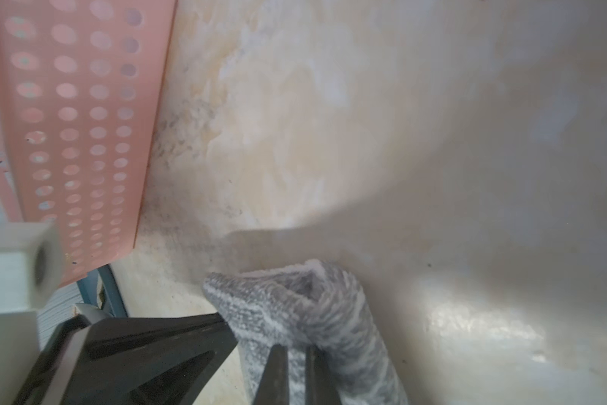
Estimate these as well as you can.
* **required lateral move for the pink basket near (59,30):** left
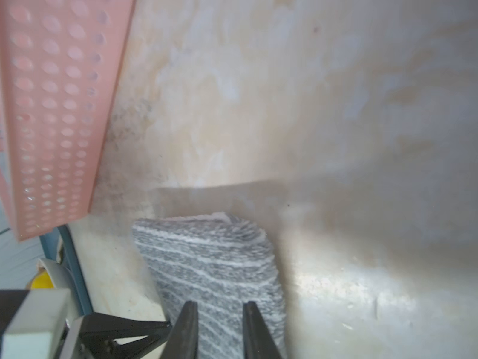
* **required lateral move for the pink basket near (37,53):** left
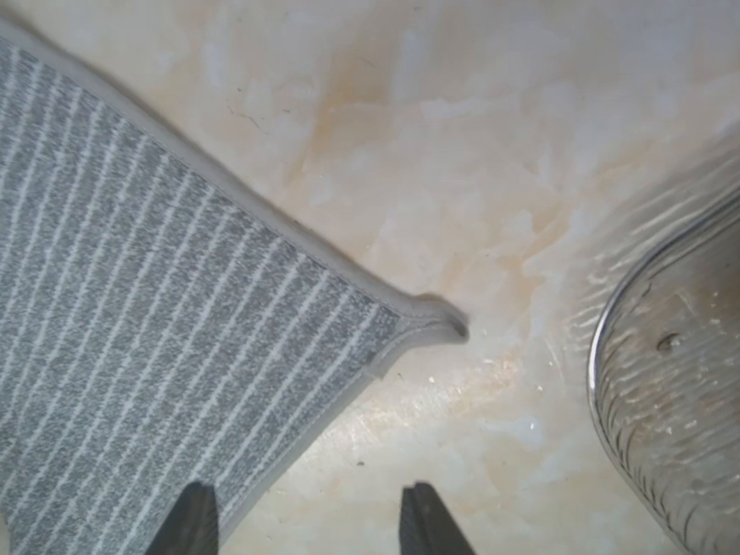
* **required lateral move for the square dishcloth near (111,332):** left
